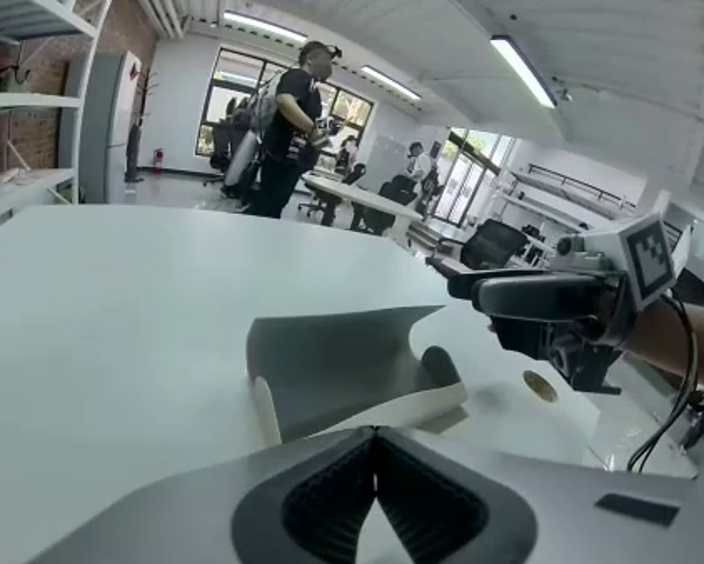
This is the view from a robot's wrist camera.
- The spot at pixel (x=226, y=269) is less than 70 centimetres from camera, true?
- yes
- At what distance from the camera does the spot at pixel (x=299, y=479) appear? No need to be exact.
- approx. 7 centimetres
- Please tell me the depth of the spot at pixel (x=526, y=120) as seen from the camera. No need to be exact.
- approx. 325 centimetres
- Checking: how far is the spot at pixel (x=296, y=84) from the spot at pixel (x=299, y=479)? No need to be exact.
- approx. 186 centimetres
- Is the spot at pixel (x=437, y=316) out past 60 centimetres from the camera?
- no
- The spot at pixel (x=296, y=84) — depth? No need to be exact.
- approx. 136 centimetres
